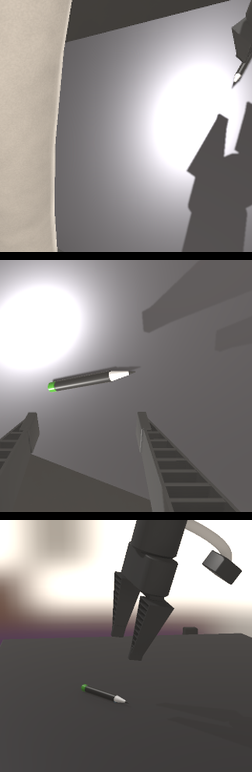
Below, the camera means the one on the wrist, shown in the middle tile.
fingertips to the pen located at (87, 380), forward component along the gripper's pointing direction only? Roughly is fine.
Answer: 0.07 meters
